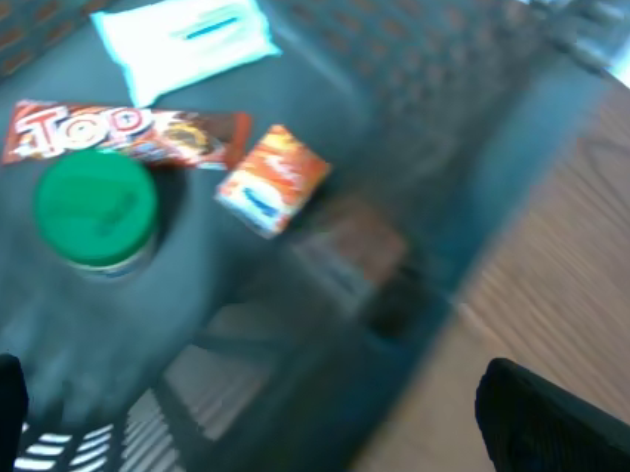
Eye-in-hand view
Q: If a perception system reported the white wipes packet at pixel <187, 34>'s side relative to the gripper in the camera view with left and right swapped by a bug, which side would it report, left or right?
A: right
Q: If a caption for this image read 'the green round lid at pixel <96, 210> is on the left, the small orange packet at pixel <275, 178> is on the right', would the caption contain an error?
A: no
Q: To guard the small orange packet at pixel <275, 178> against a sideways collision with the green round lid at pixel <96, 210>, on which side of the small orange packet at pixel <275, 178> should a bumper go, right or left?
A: left
